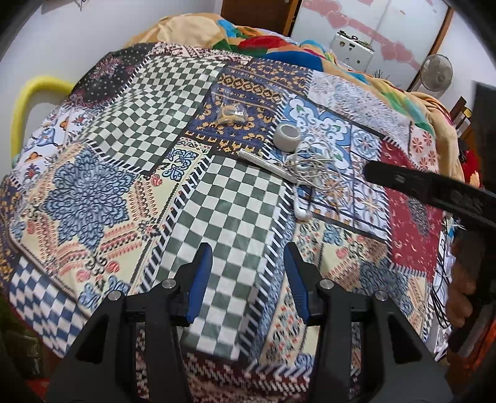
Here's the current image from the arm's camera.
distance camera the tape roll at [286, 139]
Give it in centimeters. About 23.3cm.
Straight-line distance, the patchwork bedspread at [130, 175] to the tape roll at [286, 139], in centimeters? About 20.2cm.
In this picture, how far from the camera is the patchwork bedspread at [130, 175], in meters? About 0.197m.
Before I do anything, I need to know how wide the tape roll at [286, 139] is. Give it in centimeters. About 3.5cm.
